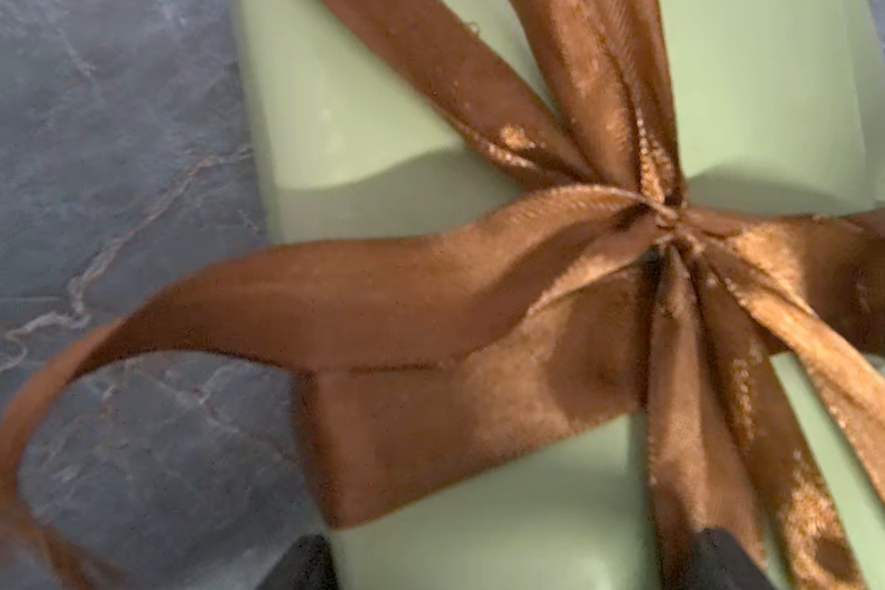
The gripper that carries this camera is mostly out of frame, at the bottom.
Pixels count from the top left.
Distance the end effector must still advance to come level with the brown bow near (608,298) in millimeters? No need to be exact. Digits only. 17
Say the move that gets the fingers lined up with the brown bow near (608,298). Report lengths in millimeters. No need to be exact. Digits only. Positive means right and down. +17, -36
